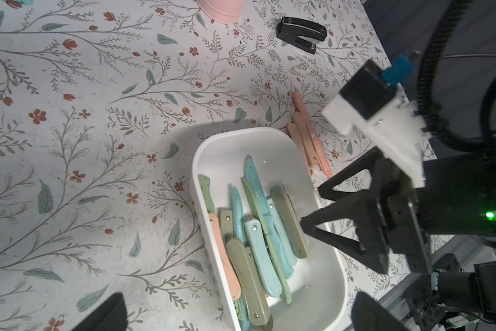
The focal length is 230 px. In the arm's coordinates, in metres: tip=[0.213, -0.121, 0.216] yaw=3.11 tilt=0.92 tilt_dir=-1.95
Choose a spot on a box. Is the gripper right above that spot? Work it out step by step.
Box: at (265, 133)
Going straight down, the gripper lands at: (165, 282)
Gap right in the image ≈ 0.104 m
Gap up in the image ≈ 0.177 m
Image right, in the arm's axes = (cos(yaw), sin(yaw)) = (cos(3.11), sin(3.11)) = (-1.000, 0.032)
Image up, in the arm's axes = (-sin(yaw), cos(yaw)) = (-0.032, -1.000)
Move = gap right × image right + gap up × image up = 0.104 × (-1.000, 0.032) + 0.177 × (-0.032, -1.000) = (-0.110, -0.174) m
Goal = tip + move = (0.213, -0.121) + (-0.110, -0.174) = (0.103, -0.295) m
Length of the move = √((-0.110)² + (-0.174)²) = 0.206 m
Lined up (within 0.02 m)? 0.206 ≥ 0.02, so no
